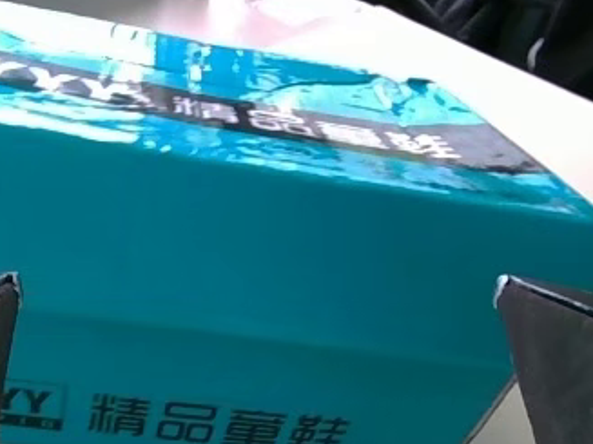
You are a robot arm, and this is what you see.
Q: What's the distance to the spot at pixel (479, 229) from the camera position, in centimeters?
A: 14.3 centimeters
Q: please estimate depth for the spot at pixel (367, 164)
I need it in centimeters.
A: 14.4 centimeters
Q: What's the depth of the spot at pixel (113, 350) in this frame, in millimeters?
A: 146 millimeters
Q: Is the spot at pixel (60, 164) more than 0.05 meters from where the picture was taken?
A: Yes
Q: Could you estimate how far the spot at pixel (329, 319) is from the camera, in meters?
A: 0.145 meters
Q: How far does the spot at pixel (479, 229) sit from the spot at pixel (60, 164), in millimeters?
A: 80 millimeters
